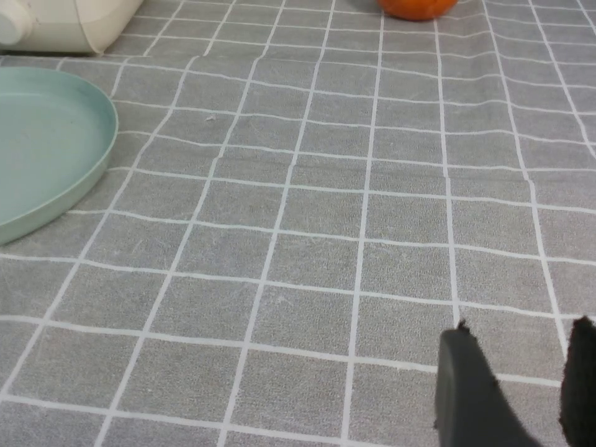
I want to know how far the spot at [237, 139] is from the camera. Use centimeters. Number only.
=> 38.3
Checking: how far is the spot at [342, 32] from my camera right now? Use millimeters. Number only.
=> 511
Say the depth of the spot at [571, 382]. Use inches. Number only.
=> 4.1
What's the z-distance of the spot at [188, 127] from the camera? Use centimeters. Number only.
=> 39.7
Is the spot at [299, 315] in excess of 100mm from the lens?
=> Yes.
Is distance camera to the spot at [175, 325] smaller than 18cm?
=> No.
